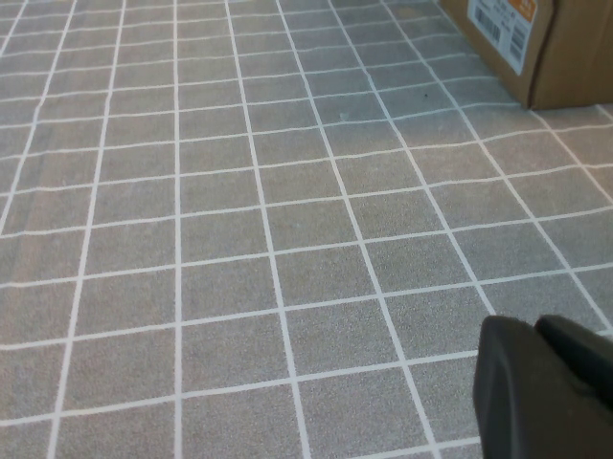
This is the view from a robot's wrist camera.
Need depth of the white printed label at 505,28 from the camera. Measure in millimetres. 421
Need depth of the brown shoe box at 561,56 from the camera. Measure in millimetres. 365
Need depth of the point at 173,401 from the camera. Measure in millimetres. 245
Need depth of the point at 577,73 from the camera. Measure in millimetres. 376
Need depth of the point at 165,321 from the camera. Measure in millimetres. 275
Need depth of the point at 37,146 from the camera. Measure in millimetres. 384
